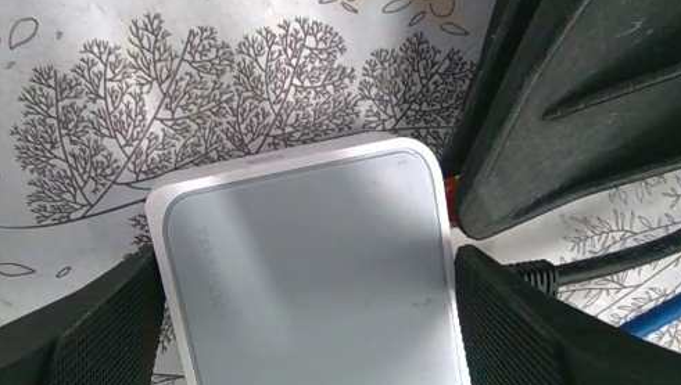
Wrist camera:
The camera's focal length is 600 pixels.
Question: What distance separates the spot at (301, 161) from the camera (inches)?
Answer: 5.4

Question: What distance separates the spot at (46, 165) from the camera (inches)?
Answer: 5.6

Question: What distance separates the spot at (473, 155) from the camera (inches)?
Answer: 5.8

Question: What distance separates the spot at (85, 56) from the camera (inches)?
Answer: 5.6

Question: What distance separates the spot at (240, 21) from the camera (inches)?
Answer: 6.1

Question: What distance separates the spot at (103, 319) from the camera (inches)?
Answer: 4.0

